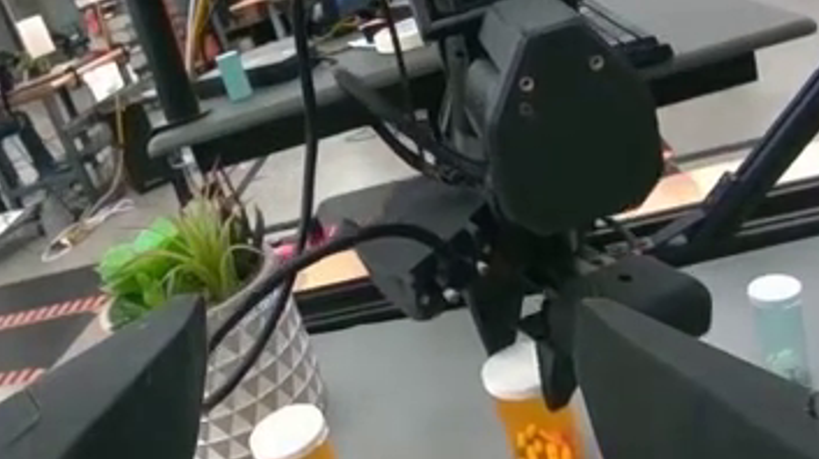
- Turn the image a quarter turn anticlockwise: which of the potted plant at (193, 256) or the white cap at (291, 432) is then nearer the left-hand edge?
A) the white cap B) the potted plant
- B) the potted plant
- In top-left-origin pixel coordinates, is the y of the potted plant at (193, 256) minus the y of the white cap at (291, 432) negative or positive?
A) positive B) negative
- B) negative
